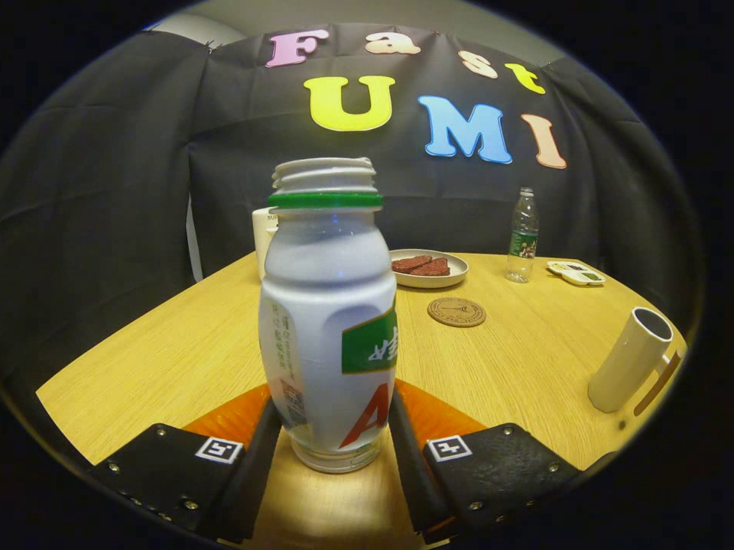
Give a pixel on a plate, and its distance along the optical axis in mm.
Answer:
(454,276), 447 mm

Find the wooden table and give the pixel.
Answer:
(164,359)

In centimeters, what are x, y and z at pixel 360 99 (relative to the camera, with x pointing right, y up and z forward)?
(0.3, 70.6, 64.5)

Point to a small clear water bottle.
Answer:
(522, 235)

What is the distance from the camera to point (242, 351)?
0.790 ft

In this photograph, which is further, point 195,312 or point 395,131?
point 395,131

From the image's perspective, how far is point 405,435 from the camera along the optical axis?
0.260 feet

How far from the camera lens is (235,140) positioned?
664mm

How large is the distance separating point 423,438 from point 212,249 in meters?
0.98

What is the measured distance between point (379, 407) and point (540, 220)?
103.0 cm

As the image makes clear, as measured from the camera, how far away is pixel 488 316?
0.33 meters

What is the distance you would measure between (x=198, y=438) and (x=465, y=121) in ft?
3.41

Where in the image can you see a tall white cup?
(630, 359)

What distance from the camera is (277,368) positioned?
0.09 metres

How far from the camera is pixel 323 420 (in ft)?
0.28

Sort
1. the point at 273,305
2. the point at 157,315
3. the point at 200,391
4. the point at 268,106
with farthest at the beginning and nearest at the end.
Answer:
the point at 268,106, the point at 157,315, the point at 200,391, the point at 273,305

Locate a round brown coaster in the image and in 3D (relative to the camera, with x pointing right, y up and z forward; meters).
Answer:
(456,312), at (0.138, -0.064, 0.355)

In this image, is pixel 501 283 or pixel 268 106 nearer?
pixel 501 283

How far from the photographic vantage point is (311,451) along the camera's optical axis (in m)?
0.10

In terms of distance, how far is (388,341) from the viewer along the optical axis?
0.09 metres

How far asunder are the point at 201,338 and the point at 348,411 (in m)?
0.27

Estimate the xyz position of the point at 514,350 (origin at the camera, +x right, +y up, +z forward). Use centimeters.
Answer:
(17.8, -10.0, 24.0)
